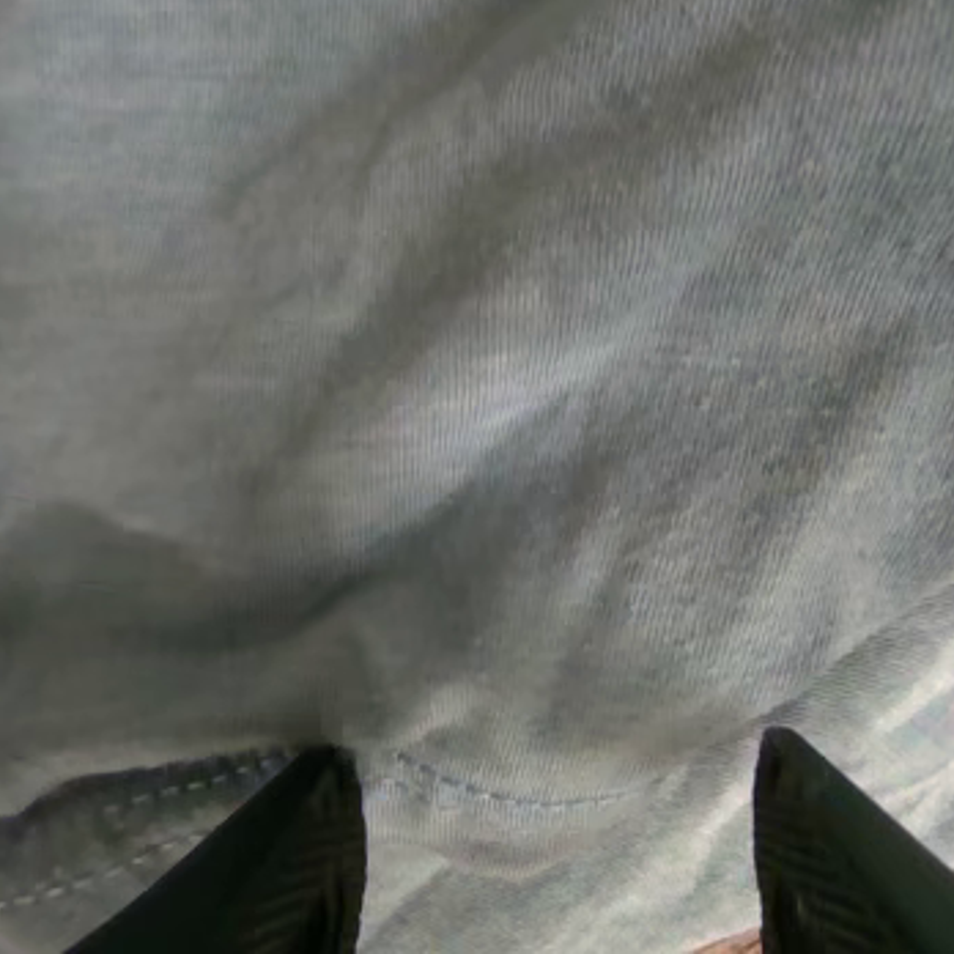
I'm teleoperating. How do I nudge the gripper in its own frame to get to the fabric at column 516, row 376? 0.3 centimeters to the left, 4.5 centimeters up and 0.2 centimeters forward
